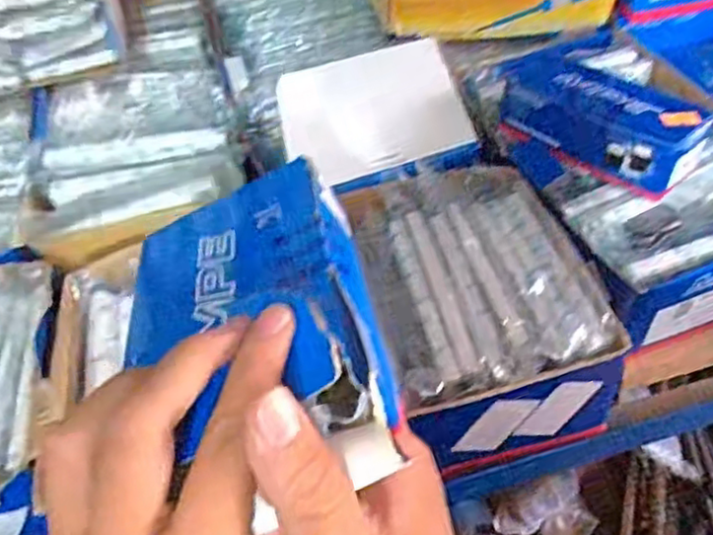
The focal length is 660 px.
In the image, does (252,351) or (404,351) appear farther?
(404,351)

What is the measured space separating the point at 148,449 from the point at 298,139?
26.2cm

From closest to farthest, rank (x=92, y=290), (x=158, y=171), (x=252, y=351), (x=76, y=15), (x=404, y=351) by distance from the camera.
1. (x=252, y=351)
2. (x=404, y=351)
3. (x=92, y=290)
4. (x=158, y=171)
5. (x=76, y=15)

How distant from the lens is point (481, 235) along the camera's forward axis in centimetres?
39.4

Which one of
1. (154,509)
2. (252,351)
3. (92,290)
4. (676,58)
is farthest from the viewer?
(676,58)

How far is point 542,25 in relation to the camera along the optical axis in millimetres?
515

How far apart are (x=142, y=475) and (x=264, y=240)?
0.12 metres

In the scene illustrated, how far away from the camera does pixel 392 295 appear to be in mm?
372

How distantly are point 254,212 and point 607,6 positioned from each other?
36.0 cm

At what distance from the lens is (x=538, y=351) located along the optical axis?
1.085 ft

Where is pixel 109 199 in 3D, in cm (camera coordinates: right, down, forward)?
(-15.9, -4.4, 43.8)

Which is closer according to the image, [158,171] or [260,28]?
[158,171]

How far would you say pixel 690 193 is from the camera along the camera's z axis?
16.21 inches

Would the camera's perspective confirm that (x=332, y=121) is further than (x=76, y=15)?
No

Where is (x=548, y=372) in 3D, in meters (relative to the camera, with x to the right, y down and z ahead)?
(0.094, 0.051, 0.320)

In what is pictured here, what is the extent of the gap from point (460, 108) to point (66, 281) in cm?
26.9

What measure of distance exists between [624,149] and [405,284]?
148 millimetres

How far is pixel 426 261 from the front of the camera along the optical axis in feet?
1.27

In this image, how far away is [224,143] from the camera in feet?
1.48

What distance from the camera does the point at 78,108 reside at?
20.29 inches

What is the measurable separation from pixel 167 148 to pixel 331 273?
0.25 meters

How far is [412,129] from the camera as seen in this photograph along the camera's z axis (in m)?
0.43

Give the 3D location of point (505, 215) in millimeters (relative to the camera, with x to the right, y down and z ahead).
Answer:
(90, -31, 399)
